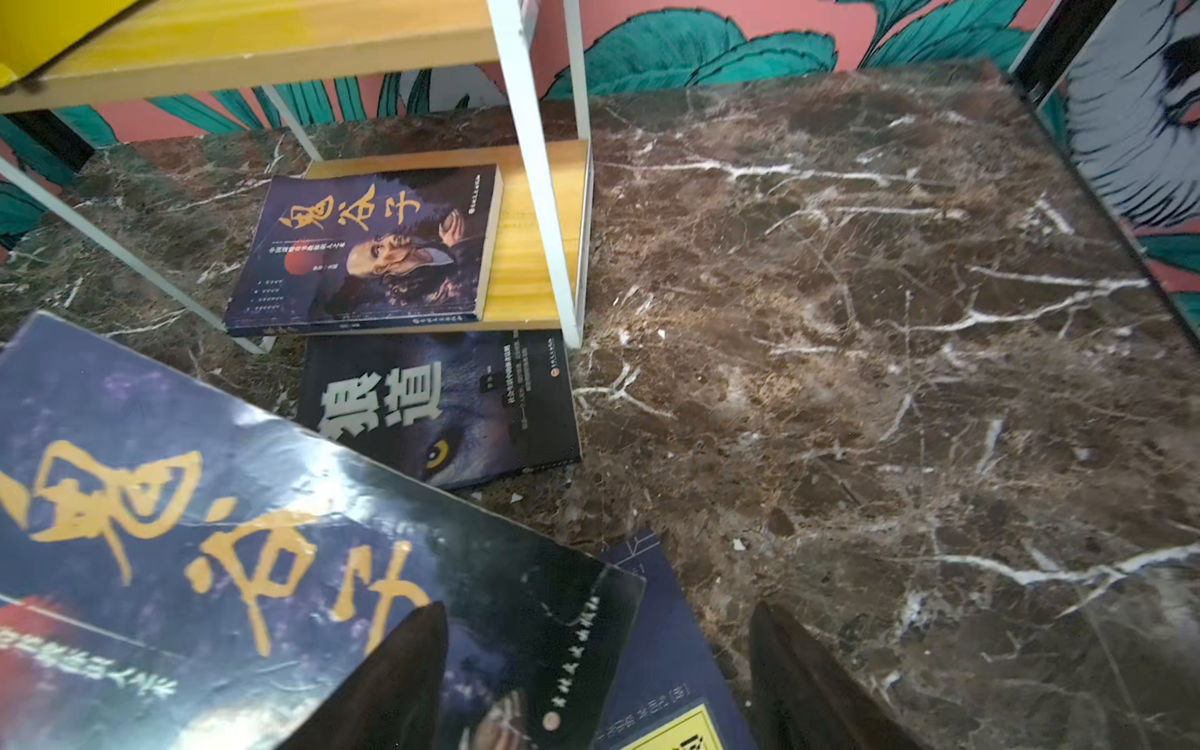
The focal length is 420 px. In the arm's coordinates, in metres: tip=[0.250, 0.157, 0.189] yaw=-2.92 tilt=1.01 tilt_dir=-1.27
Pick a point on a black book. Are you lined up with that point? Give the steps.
Black book: at (442, 404)
Where the gripper would land if lowered straight down: (615, 640)
Error right in the image ~ -0.133 m
Error up in the image ~ 0.149 m
Image right, in the arm's axes = (cos(yaw), sin(yaw)) = (cos(-2.92), sin(-2.92)) = (-0.976, -0.220)
Image up, in the arm's axes = (-sin(yaw), cos(yaw)) = (0.220, -0.976)
Move = error right * image right + error up * image up = -0.133 * (-0.976, -0.220) + 0.149 * (0.220, -0.976) = (0.163, -0.116) m
New position = tip + move = (0.250, 0.157) + (0.163, -0.116) = (0.413, 0.041) m
Distance to move = sqrt(0.163**2 + (-0.116)**2) = 0.200 m
Lined up (within 0.02 m)? 0.200 >= 0.02, so no
